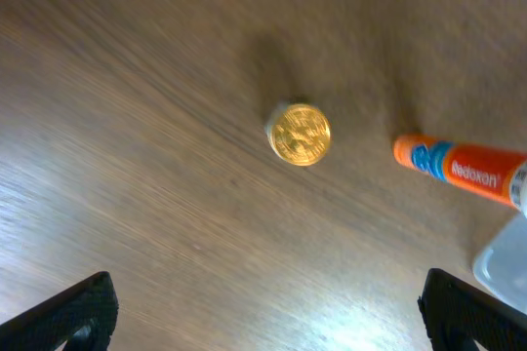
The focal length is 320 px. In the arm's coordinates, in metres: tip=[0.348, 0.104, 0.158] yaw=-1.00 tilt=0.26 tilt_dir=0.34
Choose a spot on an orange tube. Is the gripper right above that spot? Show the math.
Orange tube: pixel (476, 167)
Going straight down, the gripper lands at: (258, 174)
Gap right in the image: about 0.113 m
Gap up in the image: about 0.024 m
Image right, in the arm's axes = (cos(yaw), sin(yaw)) = (cos(-1.00), sin(-1.00)) = (0.540, -0.841)
Image up, in the arm's axes = (-sin(yaw), cos(yaw)) = (0.841, 0.540)
Move = gap right * image right + gap up * image up = 0.113 * (0.540, -0.841) + 0.024 * (0.841, 0.540) = (0.081, -0.082) m
Target = tip + move = (0.348, 0.104) + (0.081, -0.082) = (0.429, 0.022) m
Distance to move = sqrt(0.081^2 + (-0.082)^2) = 0.115 m
Lined up (within 0.02 m)? 0.115 >= 0.02, so no
